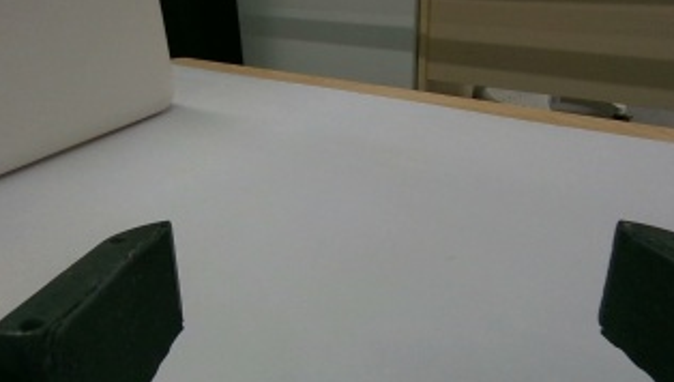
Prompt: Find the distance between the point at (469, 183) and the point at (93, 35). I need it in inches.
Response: 12.5 inches.

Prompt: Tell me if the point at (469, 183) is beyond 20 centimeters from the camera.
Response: Yes.

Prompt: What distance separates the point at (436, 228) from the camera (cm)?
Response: 27.0 centimeters.

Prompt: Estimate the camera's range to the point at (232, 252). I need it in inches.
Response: 10.3 inches.

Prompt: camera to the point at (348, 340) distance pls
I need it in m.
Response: 0.199 meters.

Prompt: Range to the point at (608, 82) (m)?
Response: 1.282 meters.

